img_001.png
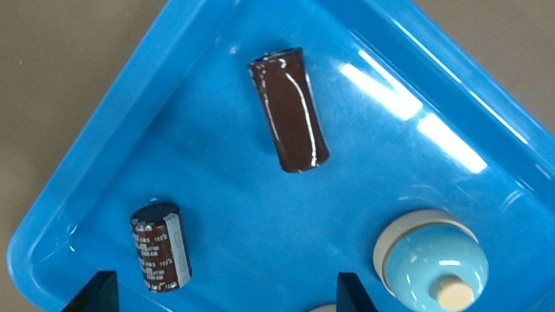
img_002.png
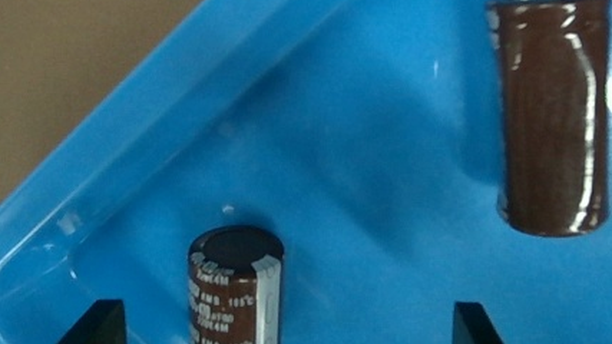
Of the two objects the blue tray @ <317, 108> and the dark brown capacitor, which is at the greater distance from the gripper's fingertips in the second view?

the blue tray

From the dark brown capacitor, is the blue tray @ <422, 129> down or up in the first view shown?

up

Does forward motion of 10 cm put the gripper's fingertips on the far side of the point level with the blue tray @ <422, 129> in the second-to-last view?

yes

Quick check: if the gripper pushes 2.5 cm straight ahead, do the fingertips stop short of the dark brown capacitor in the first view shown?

yes

